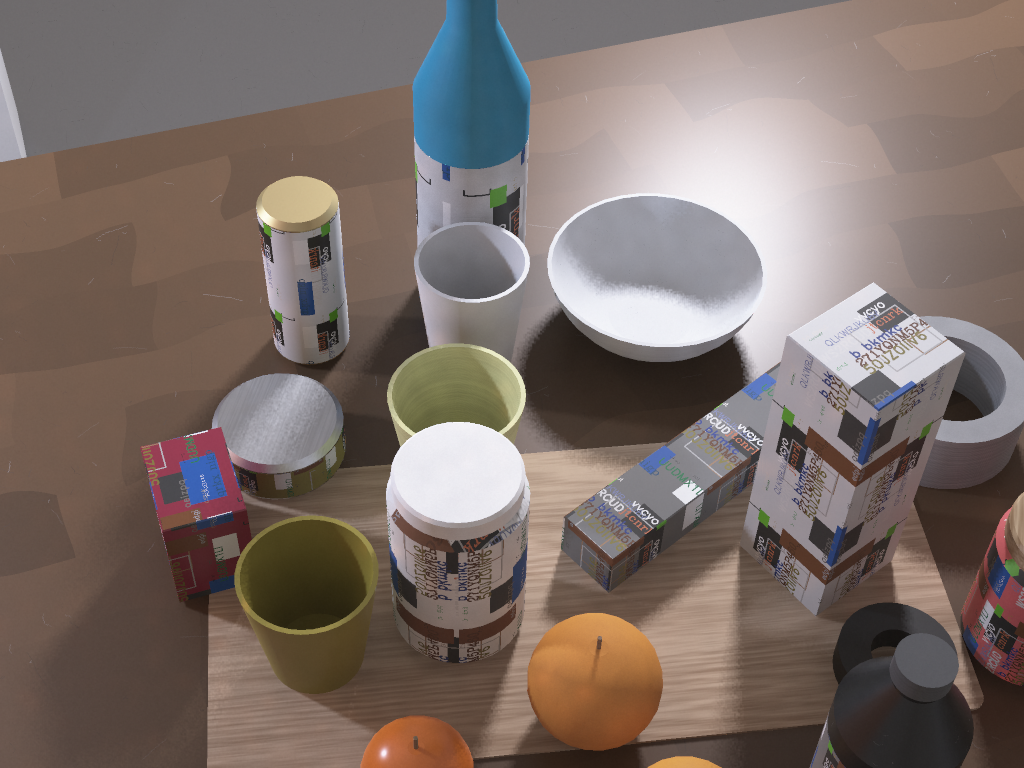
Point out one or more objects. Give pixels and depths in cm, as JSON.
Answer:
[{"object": "box", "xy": [198, 510], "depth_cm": 90.8}, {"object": "bottle", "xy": [899, 711], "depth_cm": 74.7}]

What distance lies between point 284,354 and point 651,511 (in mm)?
291

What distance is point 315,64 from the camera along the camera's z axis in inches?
99.51

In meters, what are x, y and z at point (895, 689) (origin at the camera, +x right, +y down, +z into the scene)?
(0.185, 0.147, 0.748)

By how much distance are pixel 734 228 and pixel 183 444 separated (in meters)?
0.427

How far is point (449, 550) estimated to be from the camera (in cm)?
83.8

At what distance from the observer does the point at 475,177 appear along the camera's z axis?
1007 mm

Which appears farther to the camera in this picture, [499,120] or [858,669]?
[499,120]

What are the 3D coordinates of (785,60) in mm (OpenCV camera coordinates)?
(234, -277, 1332)

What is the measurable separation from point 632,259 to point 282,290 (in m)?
0.270

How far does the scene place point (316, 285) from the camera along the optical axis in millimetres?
1027

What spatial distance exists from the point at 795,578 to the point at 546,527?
0.160 metres

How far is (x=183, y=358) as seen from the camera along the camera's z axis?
1089 mm

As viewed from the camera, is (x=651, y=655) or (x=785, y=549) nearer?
(x=651, y=655)

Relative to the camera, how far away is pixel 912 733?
0.748 m

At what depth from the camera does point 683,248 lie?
114.5cm

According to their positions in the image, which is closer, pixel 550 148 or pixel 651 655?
pixel 651 655

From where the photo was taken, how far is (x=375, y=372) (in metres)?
1.085
